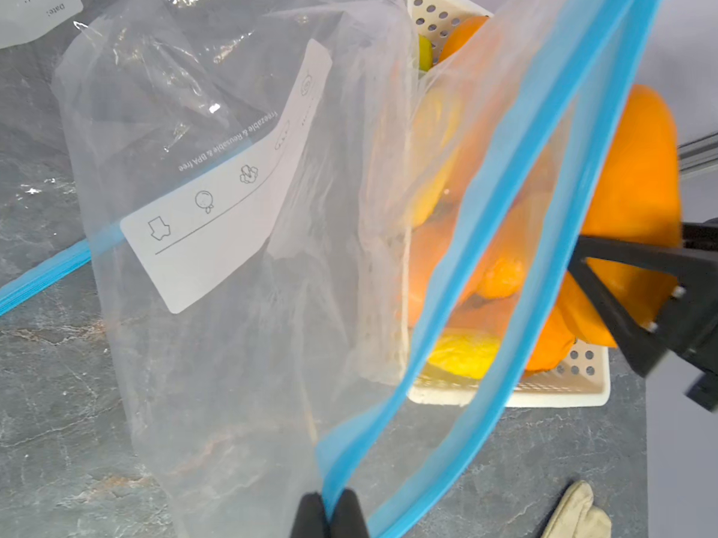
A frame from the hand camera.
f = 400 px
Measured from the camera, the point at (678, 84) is 58.3 cm away.
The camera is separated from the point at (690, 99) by 60.6 cm.
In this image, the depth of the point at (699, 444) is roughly 58.2 cm.
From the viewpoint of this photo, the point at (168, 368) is 28.2 cm away.
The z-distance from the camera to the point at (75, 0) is 29.0 cm.
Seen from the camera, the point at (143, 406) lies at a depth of 27.1 cm.
